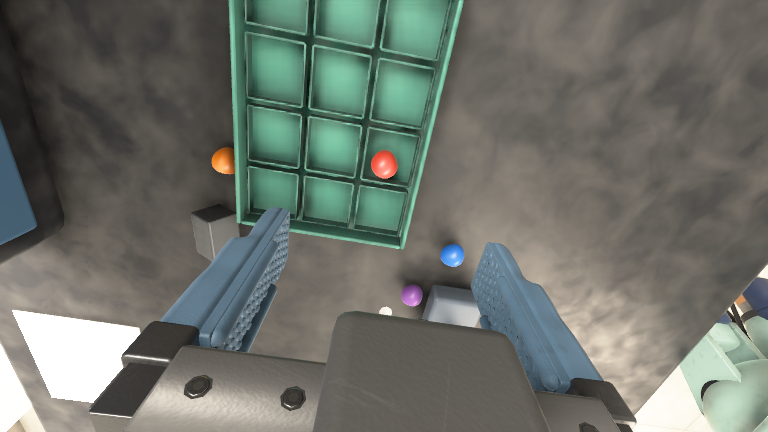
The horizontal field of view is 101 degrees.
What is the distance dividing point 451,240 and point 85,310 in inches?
17.69

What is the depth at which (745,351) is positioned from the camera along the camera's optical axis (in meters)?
0.546

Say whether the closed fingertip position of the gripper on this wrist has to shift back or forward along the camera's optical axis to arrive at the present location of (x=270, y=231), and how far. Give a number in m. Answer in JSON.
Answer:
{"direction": "back", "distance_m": 0.029}

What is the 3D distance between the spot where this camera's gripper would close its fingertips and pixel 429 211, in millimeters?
170

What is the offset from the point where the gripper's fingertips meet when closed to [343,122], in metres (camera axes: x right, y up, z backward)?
(-0.035, 0.095, -0.108)

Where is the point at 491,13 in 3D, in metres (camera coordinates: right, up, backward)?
(0.083, 0.156, -0.243)

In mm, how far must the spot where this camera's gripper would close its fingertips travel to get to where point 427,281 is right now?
215

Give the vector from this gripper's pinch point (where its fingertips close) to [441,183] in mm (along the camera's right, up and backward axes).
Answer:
(55, 48, -149)

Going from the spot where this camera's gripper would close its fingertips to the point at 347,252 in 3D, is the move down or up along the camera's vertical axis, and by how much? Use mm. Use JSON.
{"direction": "down", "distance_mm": 23}

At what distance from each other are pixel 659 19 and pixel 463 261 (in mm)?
258

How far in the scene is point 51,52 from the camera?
0.857 feet

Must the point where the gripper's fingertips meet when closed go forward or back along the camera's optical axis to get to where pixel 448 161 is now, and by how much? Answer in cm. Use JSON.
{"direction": "forward", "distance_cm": 13.9}

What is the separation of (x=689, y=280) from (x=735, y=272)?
0.046m

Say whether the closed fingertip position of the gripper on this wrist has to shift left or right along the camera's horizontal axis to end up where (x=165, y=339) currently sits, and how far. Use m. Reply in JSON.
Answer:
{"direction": "left", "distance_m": 0.053}

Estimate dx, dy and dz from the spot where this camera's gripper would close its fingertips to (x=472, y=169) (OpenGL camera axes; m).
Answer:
(0.083, 0.061, -0.142)

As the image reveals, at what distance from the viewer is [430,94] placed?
0.254 m

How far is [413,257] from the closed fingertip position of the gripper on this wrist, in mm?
192

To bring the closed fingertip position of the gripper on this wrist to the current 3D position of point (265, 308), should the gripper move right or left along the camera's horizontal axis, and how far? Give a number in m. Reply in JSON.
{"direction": "left", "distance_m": 0.047}

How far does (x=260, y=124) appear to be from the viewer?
0.916ft

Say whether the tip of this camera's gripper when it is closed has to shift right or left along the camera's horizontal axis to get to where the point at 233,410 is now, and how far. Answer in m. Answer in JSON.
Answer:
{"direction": "left", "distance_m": 0.028}
